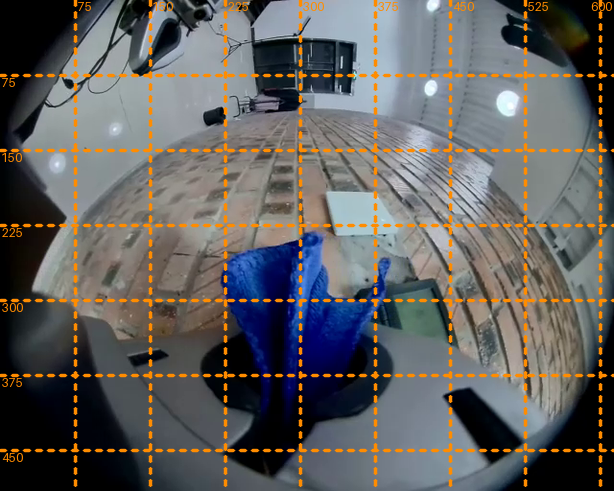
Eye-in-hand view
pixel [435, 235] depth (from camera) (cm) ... 18.1
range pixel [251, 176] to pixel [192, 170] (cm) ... 26.4
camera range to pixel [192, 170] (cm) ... 35.7
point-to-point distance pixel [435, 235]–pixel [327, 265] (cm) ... 18.2
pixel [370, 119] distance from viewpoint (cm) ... 127.7
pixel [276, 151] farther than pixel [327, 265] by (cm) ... 24.4
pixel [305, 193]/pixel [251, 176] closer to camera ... pixel [305, 193]
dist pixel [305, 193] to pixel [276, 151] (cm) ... 26.1
